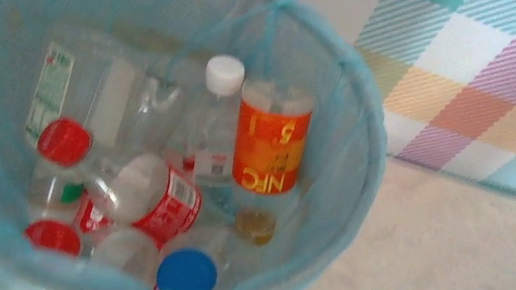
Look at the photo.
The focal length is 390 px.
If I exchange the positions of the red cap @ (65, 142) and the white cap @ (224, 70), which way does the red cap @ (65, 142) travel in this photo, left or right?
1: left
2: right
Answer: 2
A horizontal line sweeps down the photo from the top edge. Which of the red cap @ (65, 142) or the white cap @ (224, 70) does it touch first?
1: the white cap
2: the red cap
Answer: 1
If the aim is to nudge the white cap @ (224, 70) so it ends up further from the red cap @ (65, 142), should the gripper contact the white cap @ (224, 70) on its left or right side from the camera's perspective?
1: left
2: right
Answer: 1
